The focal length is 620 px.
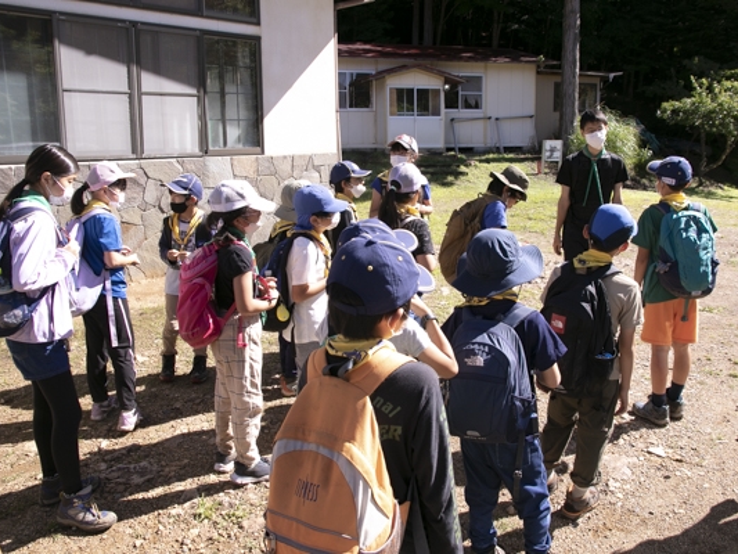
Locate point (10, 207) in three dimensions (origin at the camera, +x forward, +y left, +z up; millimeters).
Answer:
(2841, 1656, 323)

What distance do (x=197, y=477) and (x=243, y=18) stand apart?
7195 millimetres

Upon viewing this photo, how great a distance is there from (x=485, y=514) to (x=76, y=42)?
731cm

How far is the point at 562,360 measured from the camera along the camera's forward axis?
9.82ft

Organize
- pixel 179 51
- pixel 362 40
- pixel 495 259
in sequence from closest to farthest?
pixel 495 259 < pixel 179 51 < pixel 362 40

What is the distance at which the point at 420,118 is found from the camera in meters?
21.7

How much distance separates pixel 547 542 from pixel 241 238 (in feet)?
6.72

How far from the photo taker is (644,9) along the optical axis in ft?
96.9

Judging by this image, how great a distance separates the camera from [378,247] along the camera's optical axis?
1.73 meters

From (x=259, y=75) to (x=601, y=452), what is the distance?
7.67 metres

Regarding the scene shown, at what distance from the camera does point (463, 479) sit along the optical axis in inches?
142

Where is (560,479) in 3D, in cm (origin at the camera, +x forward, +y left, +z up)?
(364, -112, -119)

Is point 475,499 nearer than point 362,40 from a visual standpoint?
Yes

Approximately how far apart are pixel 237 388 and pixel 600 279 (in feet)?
6.44

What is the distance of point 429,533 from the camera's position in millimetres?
1926

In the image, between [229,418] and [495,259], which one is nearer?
[495,259]

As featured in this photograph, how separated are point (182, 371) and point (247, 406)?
2.10 meters

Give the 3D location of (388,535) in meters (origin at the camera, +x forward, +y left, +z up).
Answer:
(1.66, -0.05, -0.69)

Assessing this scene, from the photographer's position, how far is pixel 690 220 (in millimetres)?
3867

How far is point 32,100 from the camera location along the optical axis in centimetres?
715

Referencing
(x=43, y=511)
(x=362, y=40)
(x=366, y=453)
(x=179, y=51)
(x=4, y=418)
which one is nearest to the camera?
(x=366, y=453)

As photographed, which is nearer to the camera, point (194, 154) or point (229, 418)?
point (229, 418)

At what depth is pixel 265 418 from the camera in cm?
434
